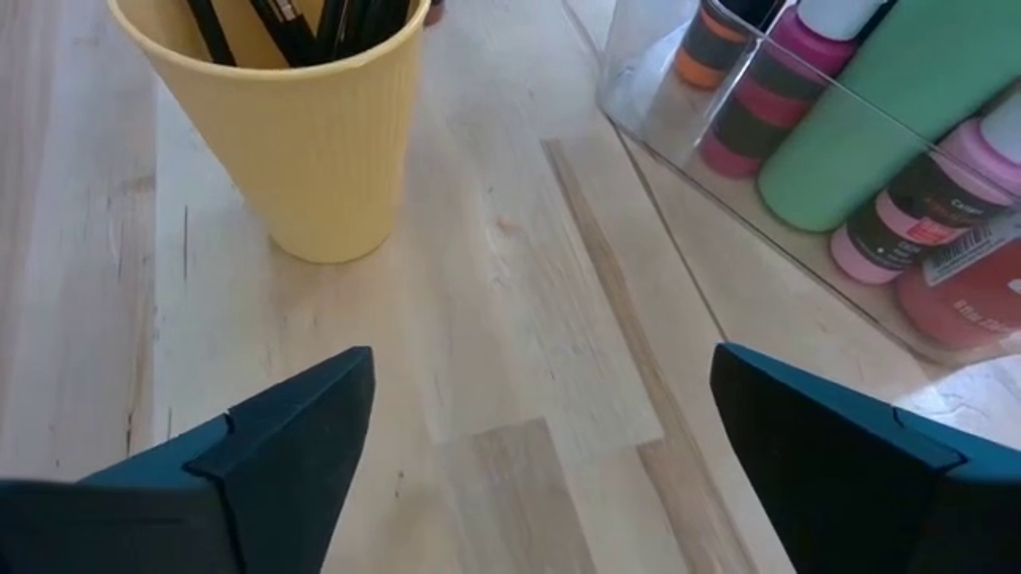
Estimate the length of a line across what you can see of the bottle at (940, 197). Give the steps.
Real size ≈ 3.5 cm
Edge pixels: (916, 159), (962, 233)
Size in pixels = √((962 − 916)² + (233 − 159)²) = 87 px
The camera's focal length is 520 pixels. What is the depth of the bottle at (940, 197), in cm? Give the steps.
Depth = focal length × real size ÷ size in pixels = 520 × 3.5 ÷ 87 = 20.9 cm
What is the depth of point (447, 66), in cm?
28.7
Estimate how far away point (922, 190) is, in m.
0.207
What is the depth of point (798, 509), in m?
0.083
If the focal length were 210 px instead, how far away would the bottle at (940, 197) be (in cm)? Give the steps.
Depth = focal length × real size ÷ size in pixels = 210 × 3.5 ÷ 87 = 8.4 cm
